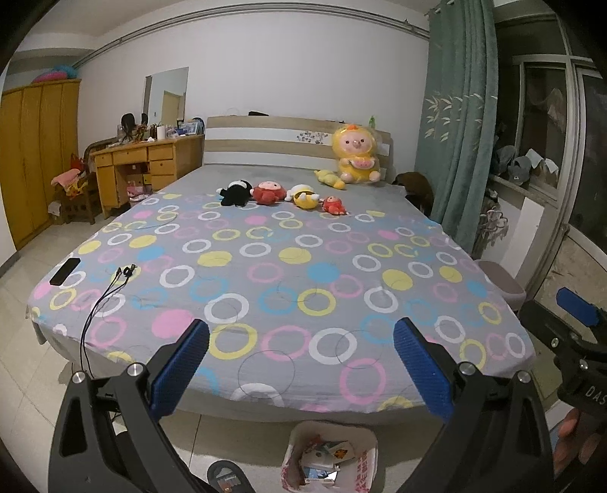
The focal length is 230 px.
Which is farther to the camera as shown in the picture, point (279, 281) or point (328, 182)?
point (328, 182)

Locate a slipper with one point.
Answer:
(228,476)

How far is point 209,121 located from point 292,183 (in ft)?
3.831

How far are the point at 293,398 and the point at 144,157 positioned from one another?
217.9 centimetres

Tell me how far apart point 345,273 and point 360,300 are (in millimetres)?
126

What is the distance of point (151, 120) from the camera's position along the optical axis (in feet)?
10.391

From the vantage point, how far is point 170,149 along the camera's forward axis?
1.589 m

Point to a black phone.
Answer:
(65, 271)

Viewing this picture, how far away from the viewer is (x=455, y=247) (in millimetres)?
980

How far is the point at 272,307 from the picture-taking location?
1.877ft

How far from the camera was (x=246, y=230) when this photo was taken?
3.059 feet

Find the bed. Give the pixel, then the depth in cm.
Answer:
(266, 266), 72.4 cm

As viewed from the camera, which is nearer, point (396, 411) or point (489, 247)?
point (396, 411)

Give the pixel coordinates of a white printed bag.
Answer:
(329, 455)

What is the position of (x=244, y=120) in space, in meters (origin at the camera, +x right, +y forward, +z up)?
(-0.534, 1.881, 1.265)

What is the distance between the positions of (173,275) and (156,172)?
1617 millimetres

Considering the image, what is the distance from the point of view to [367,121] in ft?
6.234

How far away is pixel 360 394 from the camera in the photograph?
38.4 centimetres

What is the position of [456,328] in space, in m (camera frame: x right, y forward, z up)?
(0.445, 0.535, -0.210)

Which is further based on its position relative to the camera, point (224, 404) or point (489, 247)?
point (489, 247)

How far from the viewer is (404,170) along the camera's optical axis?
6.798 ft
